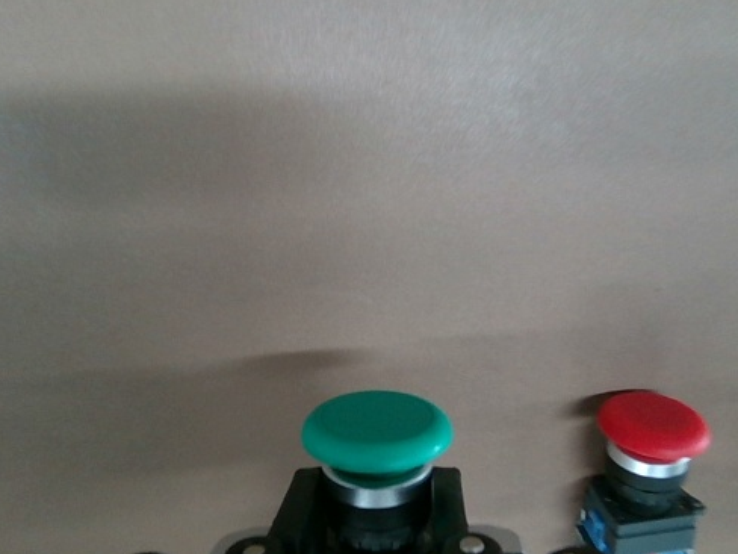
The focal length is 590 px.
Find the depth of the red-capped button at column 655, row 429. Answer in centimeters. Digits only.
20.5
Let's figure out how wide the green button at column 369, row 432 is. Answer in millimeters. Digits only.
37
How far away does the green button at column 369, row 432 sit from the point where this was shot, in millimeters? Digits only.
145
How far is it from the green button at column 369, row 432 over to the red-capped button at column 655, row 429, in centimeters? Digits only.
11.4
